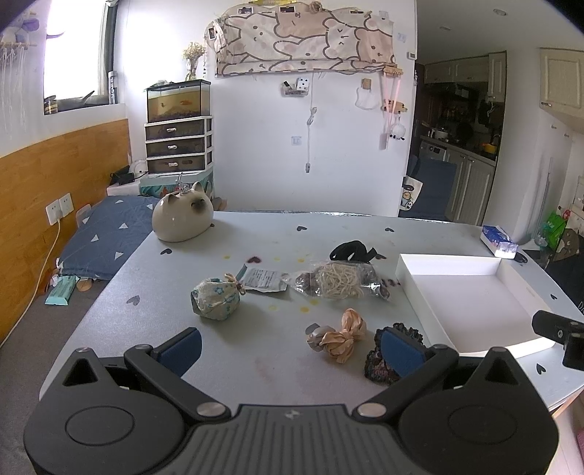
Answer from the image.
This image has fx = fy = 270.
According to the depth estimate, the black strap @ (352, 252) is fifty-one centimetres from the camera.
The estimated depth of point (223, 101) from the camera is one hundred twenty-eight centimetres.
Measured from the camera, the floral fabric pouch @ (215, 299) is forty-one centimetres away.
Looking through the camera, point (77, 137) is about eighty-seven centimetres away.
